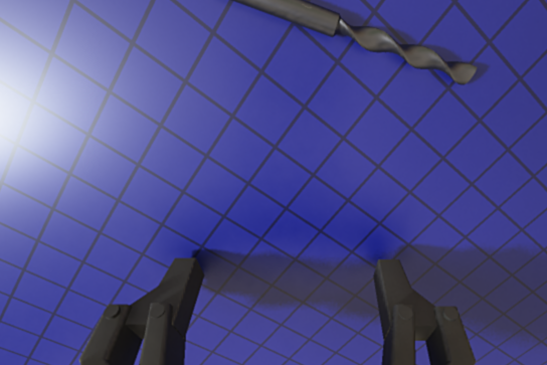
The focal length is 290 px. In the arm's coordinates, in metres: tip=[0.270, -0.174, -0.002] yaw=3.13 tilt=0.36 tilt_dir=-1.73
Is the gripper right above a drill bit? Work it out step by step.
Drill bit: at (327, 22)
Where the gripper would land: (288, 260)
Error right in the image ≈ 0.014 m
Error up in the image ≈ 0.085 m
Image right, in the arm's axes = (cos(yaw), sin(yaw)) = (cos(3.13), sin(3.13)) = (-1.000, 0.012)
Image up, in the arm's axes = (-sin(yaw), cos(yaw)) = (-0.012, -1.000)
Move = error right · image right + error up · image up = 0.014 · (-1.000, 0.012) + 0.085 · (-0.012, -1.000) = (-0.015, -0.085) m
New position = tip + move = (0.270, -0.174) + (-0.015, -0.085) = (0.255, -0.259) m
Length of the move = √((-0.015)² + (-0.085)²) = 0.086 m
Lined up (within 0.02 m)? 0.086 ≥ 0.02, so no
